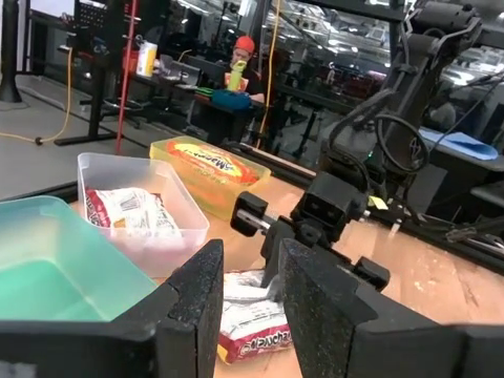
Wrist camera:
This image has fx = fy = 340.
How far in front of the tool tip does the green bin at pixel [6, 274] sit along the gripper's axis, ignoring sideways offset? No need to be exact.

17 centimeters

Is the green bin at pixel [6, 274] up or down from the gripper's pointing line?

down

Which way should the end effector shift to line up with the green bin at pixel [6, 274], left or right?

left

